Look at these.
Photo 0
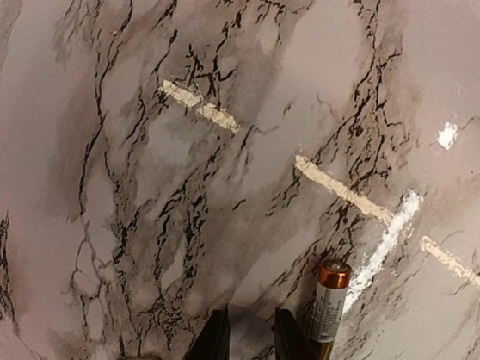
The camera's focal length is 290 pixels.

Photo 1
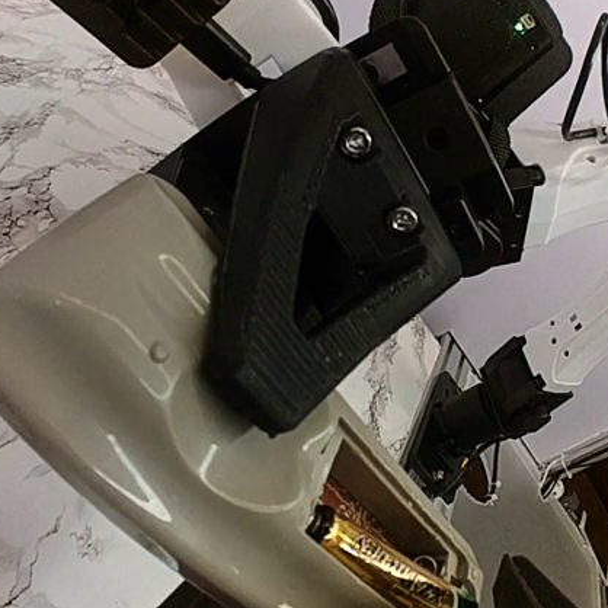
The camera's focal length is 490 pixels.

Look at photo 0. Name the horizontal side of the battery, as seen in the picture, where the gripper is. Left
